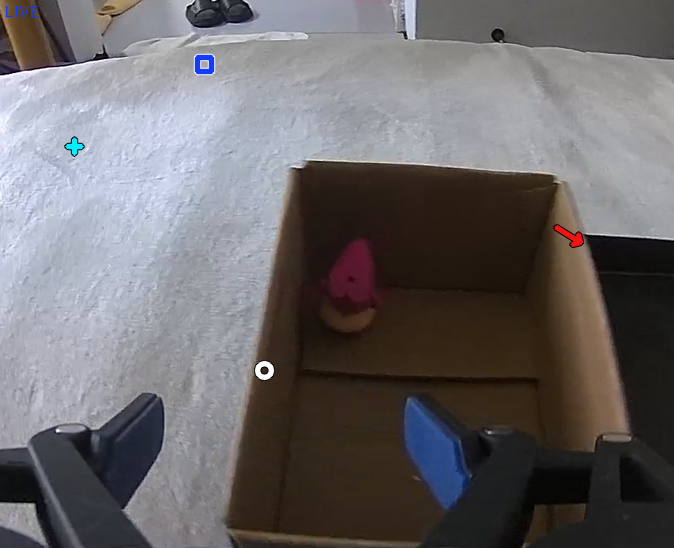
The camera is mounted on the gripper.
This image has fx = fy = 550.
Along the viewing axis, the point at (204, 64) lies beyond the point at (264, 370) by 16.4 inches.
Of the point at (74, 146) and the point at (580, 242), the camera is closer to the point at (580, 242).
